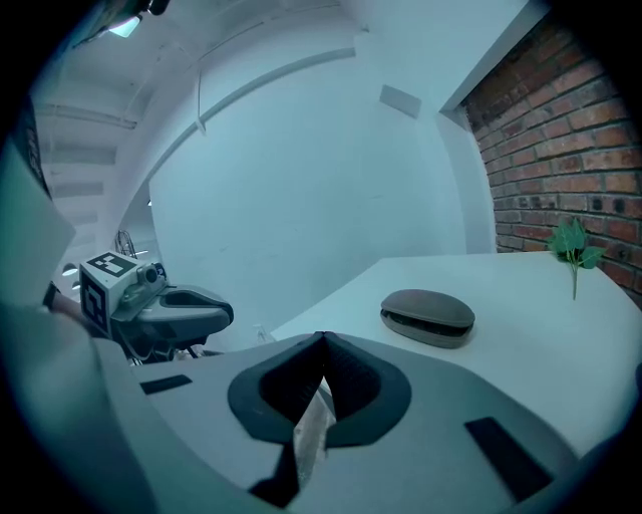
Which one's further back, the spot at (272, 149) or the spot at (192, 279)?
spot at (192, 279)

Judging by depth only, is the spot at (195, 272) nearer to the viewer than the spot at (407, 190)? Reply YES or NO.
NO

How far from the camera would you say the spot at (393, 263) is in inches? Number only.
24.2

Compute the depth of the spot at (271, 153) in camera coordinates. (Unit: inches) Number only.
30.4

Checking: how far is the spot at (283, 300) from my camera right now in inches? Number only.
37.6

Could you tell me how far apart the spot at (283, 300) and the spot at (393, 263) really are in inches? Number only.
27.8

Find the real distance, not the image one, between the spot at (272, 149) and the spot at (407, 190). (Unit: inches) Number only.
31.6

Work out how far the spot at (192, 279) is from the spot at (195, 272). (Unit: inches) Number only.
4.0

